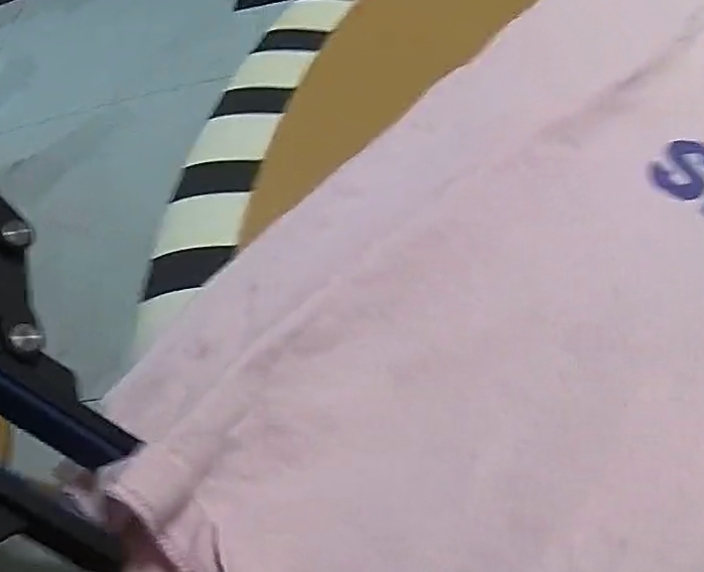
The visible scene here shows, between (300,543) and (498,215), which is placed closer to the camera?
(300,543)

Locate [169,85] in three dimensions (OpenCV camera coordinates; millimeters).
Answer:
(-363, -429, 1502)

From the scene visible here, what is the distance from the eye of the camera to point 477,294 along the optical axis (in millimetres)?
208

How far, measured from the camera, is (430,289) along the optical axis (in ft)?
0.685

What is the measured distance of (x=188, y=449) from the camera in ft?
0.578

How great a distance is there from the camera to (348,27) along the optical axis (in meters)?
0.305

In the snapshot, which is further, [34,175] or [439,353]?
[34,175]

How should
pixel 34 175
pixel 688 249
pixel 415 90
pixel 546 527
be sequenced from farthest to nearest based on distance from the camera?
pixel 34 175
pixel 415 90
pixel 688 249
pixel 546 527

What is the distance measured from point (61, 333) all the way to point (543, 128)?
1029 millimetres

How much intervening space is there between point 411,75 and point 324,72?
0.034 m

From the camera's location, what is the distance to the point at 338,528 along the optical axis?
16.9cm

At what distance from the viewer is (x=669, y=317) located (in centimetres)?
19.8

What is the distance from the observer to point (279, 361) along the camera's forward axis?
0.194 metres

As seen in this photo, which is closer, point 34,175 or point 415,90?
point 415,90

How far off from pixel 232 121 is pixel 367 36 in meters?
0.072

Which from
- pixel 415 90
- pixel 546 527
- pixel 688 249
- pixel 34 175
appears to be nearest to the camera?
pixel 546 527

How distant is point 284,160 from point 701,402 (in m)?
0.156

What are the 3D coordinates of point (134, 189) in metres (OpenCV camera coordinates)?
(-0.383, -0.181, 1.309)

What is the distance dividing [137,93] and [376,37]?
1.329 metres

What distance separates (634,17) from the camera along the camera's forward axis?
11.12 inches

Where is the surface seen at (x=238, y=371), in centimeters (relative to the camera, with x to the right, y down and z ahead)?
(-2.9, 2.2, 19.1)

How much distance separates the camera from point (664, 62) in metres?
0.263

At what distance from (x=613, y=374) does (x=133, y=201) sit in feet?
3.939
